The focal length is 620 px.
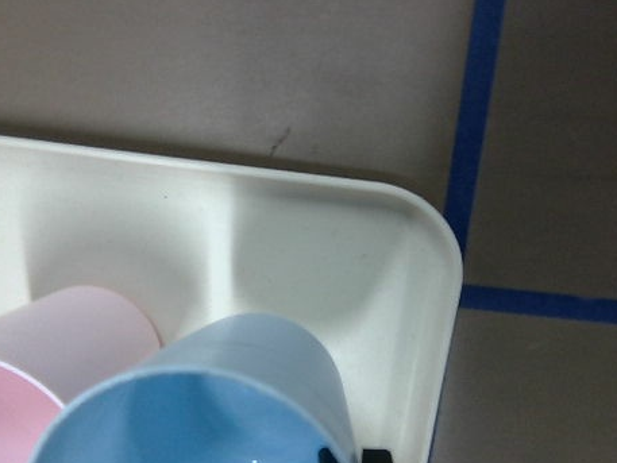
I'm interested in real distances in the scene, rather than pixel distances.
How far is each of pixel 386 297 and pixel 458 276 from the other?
0.031 metres

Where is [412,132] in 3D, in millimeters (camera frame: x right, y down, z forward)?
(38, -36, 229)

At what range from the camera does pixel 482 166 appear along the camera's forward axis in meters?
0.229

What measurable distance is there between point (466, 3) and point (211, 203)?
117mm

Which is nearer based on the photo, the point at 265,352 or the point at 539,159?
the point at 265,352

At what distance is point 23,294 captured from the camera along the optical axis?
0.868 feet

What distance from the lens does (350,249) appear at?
0.791 feet

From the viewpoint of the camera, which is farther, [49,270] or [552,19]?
[49,270]

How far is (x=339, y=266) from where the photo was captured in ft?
0.800

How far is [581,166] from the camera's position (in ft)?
0.735

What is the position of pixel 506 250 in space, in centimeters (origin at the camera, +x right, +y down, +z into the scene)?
(7.5, 0.7, 23.6)

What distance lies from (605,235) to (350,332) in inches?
4.06

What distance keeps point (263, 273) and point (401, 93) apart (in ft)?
0.285

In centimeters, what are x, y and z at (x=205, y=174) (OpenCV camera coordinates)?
(-3.9, -2.2, 24.0)

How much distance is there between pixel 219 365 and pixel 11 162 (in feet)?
0.513

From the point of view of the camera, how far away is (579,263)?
9.21 inches

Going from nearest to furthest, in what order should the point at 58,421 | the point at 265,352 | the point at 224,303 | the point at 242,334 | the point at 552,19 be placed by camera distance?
the point at 58,421
the point at 265,352
the point at 242,334
the point at 552,19
the point at 224,303

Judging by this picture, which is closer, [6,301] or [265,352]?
[265,352]

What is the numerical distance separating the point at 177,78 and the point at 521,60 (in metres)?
0.124

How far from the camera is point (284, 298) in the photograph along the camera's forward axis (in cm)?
25.1

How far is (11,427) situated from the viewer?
0.219 m

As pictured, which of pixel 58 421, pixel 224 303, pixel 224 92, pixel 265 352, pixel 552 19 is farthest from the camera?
pixel 224 303

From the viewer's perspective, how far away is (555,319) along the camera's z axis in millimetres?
241
